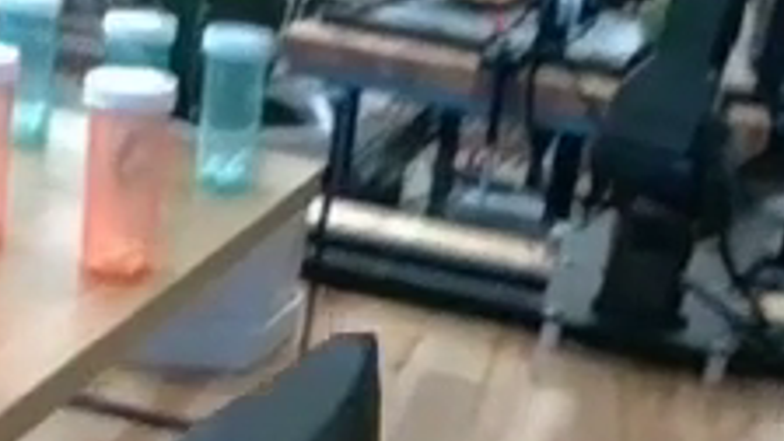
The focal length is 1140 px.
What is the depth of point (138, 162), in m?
0.341
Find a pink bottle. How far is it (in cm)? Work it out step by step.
Position in the image: (127, 92)
Endpoints: (126, 278), (131, 69)
Size in the image = √((131 - 126)² + (278 - 69)²) = 209 px
Actual size ≈ 6.4 cm
Distance = focal length × actual size / size in the image = 1140 × 6.4 / 209 = 34.9 cm
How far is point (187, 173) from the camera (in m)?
0.464
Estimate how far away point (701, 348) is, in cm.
71.2
